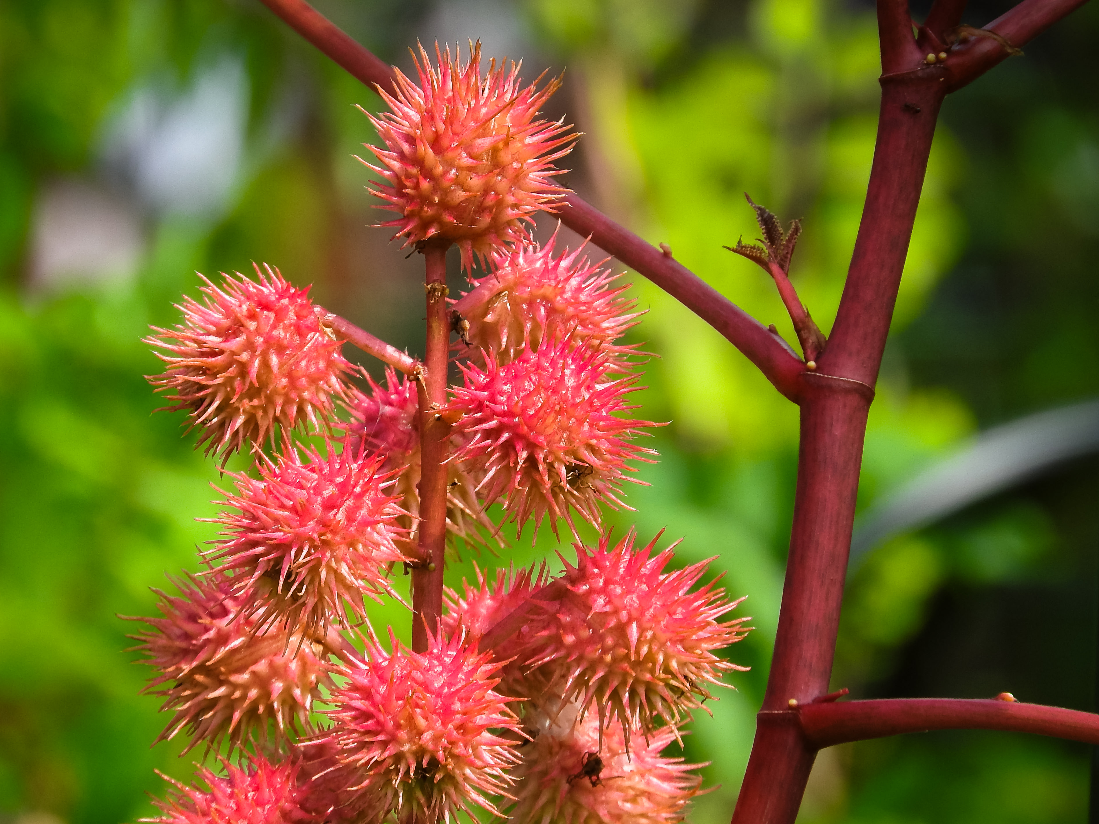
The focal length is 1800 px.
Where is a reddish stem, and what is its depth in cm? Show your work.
Pixel: (689, 294)
Edges: (567, 200), (799, 376)
Span in pixels = √((799 − 567)² + (376 − 200)²) = 291 px
Physical span ≈ 3.7 cm
Distance from the camera = focal length × physical span / span in pixels = 1800 × 3.7 / 291 = 22.9 cm
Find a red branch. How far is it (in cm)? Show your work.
Pixel: (372, 344)
Edges: (323, 316), (420, 372)
Span in pixels = √((420 − 323)² + (372 − 316)²) = 112 px
Physical span ≈ 1.4 cm
Distance from the camera = focal length × physical span / span in pixels = 1800 × 1.4 / 112 = 22.5 cm
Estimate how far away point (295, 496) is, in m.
0.215
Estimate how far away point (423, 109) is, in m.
0.215
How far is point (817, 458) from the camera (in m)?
0.222
